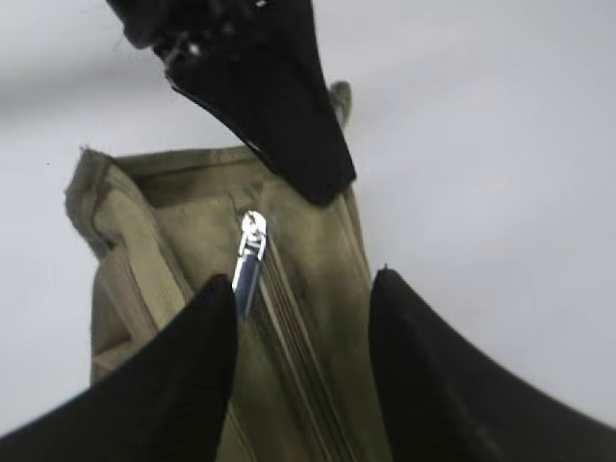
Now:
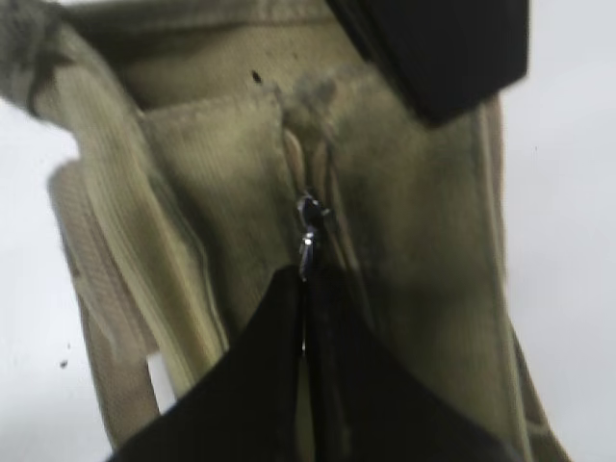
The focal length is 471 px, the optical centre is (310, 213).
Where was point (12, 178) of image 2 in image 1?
[36, 288]
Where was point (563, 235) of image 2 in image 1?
[470, 290]
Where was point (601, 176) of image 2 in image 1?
[490, 243]
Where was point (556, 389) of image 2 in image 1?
hidden
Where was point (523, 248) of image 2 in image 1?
[441, 304]
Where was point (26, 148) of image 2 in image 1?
[48, 264]
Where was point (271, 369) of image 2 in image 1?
on the gripper
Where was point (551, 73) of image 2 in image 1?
[440, 173]
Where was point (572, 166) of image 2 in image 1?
[467, 237]
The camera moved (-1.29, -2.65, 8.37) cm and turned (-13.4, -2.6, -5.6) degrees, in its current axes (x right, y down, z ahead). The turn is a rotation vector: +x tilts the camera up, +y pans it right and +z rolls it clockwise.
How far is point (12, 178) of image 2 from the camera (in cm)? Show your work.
Match in image 1: (36, 288)
Lens distortion: small
Without the rotation = (36, 288) rotated by (13.4, 2.6, 5.6) degrees = (64, 152)
Disparity in x = 64 - 12 = 52 px
Pixels from centre = 64 - 310 = -246 px
Depth = (focal length × move right - pixels from centre × move ahead) / disparity = (471 × (-1.29) - (-246) × 8.37) / 52 = (-607.59 - (-2059.02)) / 52 = 1451.43 / 52 = 27.9 cm
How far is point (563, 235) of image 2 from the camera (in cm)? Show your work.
Match in image 1: (470, 290)
Lens distortion: small
Without the rotation = (470, 290) rotated by (13.4, 2.6, 5.6) degrees = (489, 196)
Disparity in x = 489 - 563 = -74 px
Pixels from centre = 489 - 310 = 179 px
Depth = (focal length × move right - pixels from centre × move ahead) / disparity = (471 × (-1.29) - 179 × 8.37) / (-74) = (-607.59 - 1498.23) / (-74) = -2105.82 / (-74) = 28.5 cm
